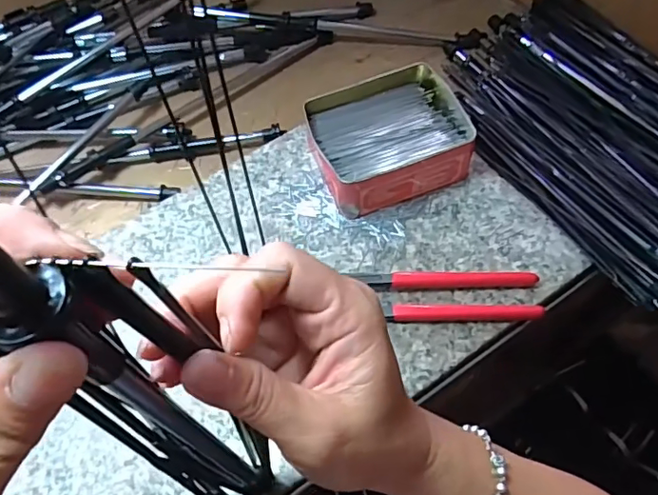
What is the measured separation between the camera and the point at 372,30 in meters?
0.599

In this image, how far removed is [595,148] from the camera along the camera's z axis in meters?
0.447

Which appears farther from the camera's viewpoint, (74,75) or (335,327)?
(74,75)

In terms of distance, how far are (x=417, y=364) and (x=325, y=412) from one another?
8.02 inches

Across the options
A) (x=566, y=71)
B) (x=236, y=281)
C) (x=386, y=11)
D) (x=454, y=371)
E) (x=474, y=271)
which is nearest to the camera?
(x=236, y=281)

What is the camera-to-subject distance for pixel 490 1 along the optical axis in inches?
23.86

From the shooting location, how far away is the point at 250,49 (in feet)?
1.904

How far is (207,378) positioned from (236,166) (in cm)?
33.8

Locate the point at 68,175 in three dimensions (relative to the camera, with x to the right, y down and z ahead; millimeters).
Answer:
(-238, -66, 488)

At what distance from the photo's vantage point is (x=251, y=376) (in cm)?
17.7

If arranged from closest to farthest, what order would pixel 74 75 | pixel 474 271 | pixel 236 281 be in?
pixel 236 281
pixel 474 271
pixel 74 75

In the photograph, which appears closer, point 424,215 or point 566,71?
point 424,215

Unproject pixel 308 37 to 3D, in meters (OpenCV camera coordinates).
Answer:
(-0.022, -0.230, 0.586)

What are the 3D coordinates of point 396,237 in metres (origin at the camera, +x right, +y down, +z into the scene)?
(0.054, -0.008, 0.430)

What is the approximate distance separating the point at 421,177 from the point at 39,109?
0.390m

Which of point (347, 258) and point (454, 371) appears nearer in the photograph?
point (454, 371)

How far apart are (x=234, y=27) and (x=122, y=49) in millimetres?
119

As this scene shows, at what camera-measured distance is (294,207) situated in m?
0.453

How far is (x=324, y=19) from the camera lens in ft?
1.972

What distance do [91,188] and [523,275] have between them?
39.5 centimetres

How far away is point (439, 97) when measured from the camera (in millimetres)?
464

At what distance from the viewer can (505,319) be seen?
387 millimetres

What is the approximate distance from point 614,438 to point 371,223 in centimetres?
83.5
